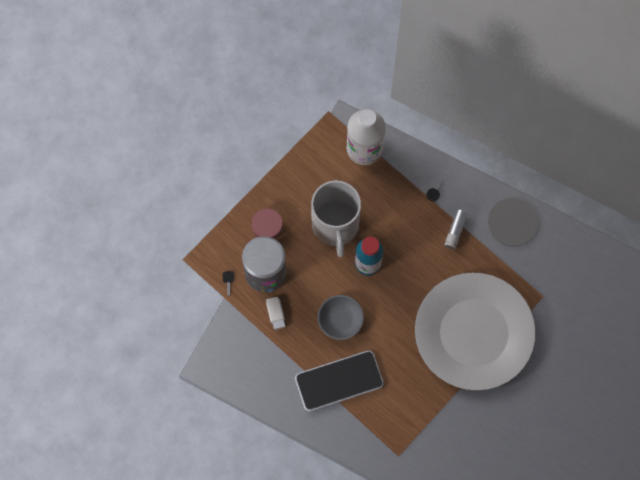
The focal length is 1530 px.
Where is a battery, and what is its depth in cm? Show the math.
Location: (455, 229)
Endpoints: (449, 248), (461, 211)
Size in pixels = √((461 - 449)² + (248 - 211)²) = 39 px
Real size ≈ 7.2 cm
Distance = focal length × real size / size in pixels = 1530 × 7.2 / 39 = 282.5 cm
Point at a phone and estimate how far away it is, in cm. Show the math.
Location: (339, 381)
Endpoints: (300, 393), (378, 368)
Size in pixels = √((378 - 300)² + (393 - 368)²) = 82 px
Real size ≈ 14.3 cm
Distance = focal length × real size / size in pixels = 1530 × 14.3 / 82 = 266.8 cm
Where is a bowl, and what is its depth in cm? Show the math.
Location: (340, 317)
Endpoints: (318, 317), (362, 317)
Size in pixels = 362 - 318 = 44 px
Real size ≈ 7.7 cm
Distance = focal length × real size / size in pixels = 1530 × 7.7 / 44 = 267.8 cm
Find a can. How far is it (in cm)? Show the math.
Location: (264, 264)
Endpoints: (244, 268), (285, 260)
Size in pixels = √((285 - 244)² + (268 - 260)²) = 42 px
Real size ≈ 7.0 cm
Distance = focal length × real size / size in pixels = 1530 × 7.0 / 42 = 255.0 cm
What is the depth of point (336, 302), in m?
2.70
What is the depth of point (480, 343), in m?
2.68
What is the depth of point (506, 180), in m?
3.45
